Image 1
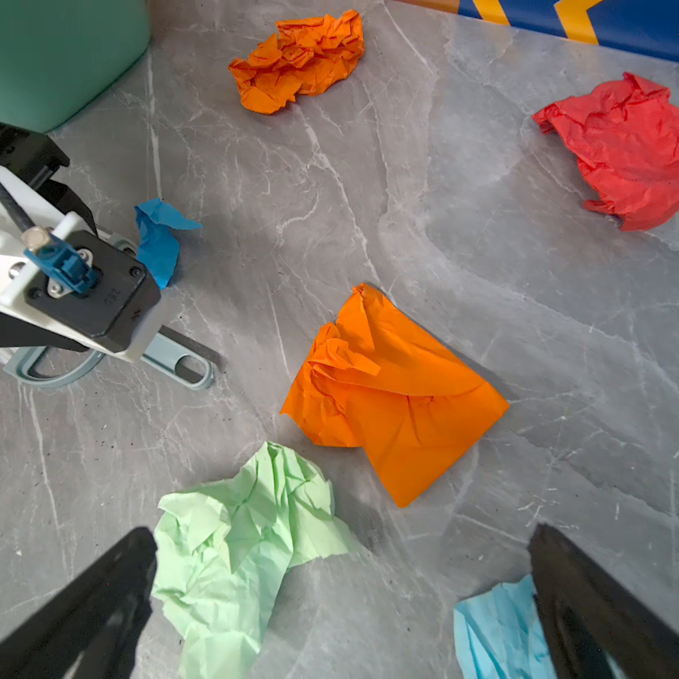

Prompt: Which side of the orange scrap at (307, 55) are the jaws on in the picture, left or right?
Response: right

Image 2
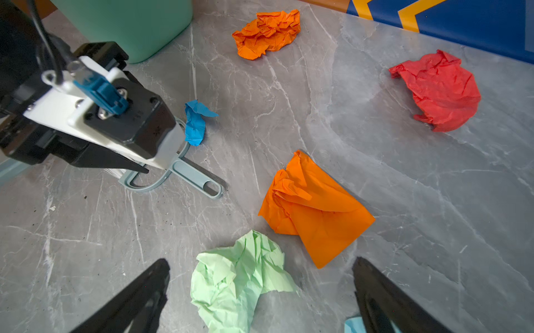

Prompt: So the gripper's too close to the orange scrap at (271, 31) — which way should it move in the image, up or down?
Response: down

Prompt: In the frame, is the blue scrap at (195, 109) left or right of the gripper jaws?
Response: left

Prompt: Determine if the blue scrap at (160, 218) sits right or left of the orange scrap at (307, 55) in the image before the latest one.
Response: left

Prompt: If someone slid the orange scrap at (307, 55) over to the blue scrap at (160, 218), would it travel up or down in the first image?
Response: down

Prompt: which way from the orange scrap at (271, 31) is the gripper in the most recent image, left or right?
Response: left

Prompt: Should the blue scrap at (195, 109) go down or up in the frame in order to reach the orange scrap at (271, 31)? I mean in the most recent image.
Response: up

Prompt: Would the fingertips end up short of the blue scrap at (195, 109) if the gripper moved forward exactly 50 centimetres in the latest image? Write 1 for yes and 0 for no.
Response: 0

